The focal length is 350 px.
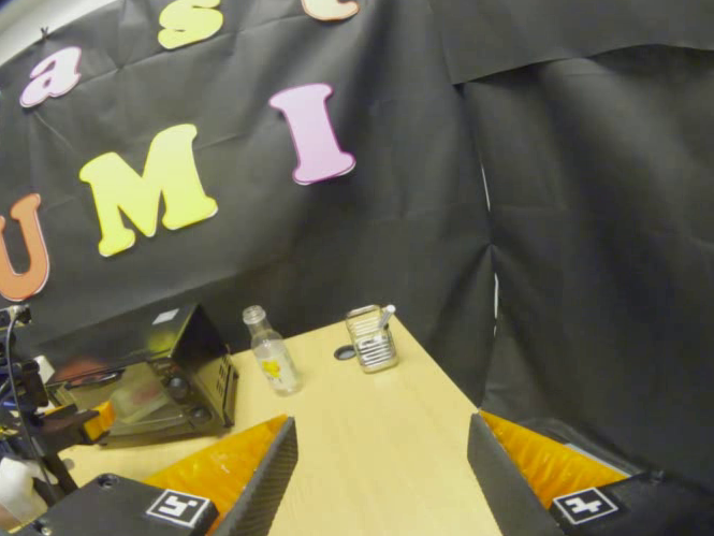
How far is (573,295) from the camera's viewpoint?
760 millimetres

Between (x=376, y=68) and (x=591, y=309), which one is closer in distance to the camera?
(x=591, y=309)

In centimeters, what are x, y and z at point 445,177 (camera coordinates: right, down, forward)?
(24.8, -29.6, 93.7)

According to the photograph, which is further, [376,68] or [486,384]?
[486,384]

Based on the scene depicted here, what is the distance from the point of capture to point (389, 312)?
1.798 feet

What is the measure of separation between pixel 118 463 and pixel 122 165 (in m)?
0.795

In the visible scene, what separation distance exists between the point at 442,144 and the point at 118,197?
35.68 inches

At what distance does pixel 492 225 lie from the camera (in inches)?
38.76

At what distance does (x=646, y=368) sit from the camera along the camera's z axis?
0.569 metres

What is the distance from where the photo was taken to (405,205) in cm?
93.6

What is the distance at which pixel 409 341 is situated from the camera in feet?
2.258

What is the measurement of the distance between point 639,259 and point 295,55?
3.377 ft

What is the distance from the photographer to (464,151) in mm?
928

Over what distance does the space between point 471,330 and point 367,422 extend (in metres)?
0.724

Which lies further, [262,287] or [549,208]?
[262,287]

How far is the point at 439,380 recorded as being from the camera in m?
0.542

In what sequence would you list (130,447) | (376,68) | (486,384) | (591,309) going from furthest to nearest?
(486,384) → (376,68) → (591,309) → (130,447)

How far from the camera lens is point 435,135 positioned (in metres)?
0.906

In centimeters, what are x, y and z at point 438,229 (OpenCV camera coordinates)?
(23.4, -12.8, 97.2)

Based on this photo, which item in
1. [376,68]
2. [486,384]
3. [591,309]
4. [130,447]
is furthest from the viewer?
[486,384]

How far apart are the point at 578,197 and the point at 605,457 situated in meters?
0.895

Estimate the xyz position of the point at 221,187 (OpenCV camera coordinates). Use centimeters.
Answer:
(-34.6, -23.6, 81.6)

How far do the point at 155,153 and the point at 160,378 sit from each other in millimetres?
658
